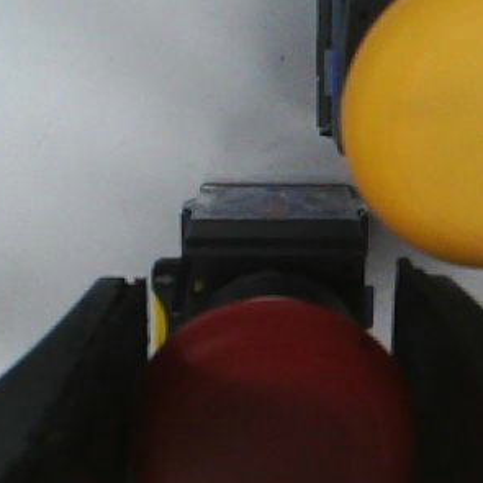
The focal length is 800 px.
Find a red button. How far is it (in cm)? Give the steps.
Location: (275, 419)
Opposite edges: (136, 434), (411, 434)
Size in the image = 411 − 136 = 275 px
Real size ≈ 3.6 cm
Depth = focal length × real size / size in the image = 800 × 3.6 / 275 = 10.5 cm
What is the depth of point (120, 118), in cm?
17.2
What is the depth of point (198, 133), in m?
0.17
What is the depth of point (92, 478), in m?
0.09
